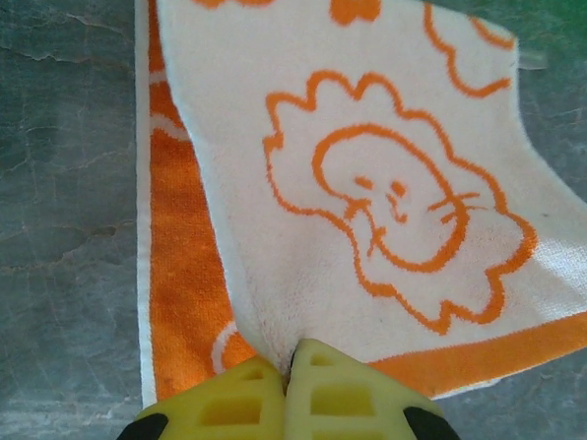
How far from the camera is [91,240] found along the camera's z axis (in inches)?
6.97

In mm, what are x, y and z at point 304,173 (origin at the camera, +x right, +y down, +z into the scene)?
(5, -23, 190)

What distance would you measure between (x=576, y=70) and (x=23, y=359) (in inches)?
17.20

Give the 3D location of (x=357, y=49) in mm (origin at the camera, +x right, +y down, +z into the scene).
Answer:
(37, -101, 230)

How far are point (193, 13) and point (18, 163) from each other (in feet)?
0.357

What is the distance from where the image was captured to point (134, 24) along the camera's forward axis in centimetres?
18.8

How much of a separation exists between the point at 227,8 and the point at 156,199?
105 millimetres

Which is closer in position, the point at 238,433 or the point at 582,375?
the point at 238,433

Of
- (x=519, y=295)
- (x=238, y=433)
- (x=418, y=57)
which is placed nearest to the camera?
(x=238, y=433)

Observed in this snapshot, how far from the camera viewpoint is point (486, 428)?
0.278 m

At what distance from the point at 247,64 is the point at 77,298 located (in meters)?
0.139

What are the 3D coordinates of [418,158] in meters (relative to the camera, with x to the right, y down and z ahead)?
(0.075, -0.037, 0.236)

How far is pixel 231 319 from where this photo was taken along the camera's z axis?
0.650 ft

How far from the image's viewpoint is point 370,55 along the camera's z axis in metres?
0.234

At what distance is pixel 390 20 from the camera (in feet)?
0.798

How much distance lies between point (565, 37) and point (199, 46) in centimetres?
31.3

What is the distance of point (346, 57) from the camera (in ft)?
0.741

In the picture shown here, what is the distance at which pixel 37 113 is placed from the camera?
0.556 ft

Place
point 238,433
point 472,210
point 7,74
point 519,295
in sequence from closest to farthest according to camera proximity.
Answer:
1. point 238,433
2. point 7,74
3. point 519,295
4. point 472,210

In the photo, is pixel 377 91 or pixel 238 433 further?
pixel 377 91

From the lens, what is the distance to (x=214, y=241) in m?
0.198

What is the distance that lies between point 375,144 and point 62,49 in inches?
6.51

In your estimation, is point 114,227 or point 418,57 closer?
point 114,227
